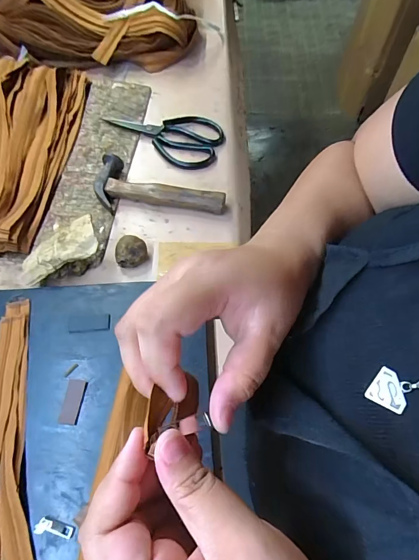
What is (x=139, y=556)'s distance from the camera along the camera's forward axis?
122mm

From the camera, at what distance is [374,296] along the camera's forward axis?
0.650ft

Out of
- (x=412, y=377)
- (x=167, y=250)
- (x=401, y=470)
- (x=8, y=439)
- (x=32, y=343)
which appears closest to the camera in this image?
(x=401, y=470)

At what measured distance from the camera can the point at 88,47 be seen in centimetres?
69.2

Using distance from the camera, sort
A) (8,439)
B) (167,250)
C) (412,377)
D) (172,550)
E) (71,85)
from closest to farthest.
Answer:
(172,550) < (412,377) < (8,439) < (167,250) < (71,85)

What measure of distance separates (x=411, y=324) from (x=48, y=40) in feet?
2.54

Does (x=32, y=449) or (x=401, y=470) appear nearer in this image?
(x=401, y=470)

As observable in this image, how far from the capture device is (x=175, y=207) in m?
0.54

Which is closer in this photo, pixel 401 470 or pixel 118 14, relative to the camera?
pixel 401 470

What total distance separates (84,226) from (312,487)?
390mm

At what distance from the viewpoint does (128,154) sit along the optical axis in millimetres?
599

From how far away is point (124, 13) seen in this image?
687 mm

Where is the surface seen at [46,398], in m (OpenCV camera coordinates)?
(-0.186, 0.140, 0.376)

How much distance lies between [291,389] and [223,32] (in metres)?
0.80

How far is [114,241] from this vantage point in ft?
1.70

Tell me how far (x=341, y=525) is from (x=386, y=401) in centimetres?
6.8

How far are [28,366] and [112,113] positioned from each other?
1.513 ft

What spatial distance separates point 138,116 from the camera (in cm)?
64.3

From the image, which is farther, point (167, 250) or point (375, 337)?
point (167, 250)

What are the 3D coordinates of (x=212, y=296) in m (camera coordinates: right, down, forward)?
(0.001, 0.011, 0.174)

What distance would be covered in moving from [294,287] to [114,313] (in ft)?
0.94

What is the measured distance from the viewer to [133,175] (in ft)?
1.88

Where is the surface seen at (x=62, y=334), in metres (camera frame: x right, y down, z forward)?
(-0.181, 0.074, 0.415)
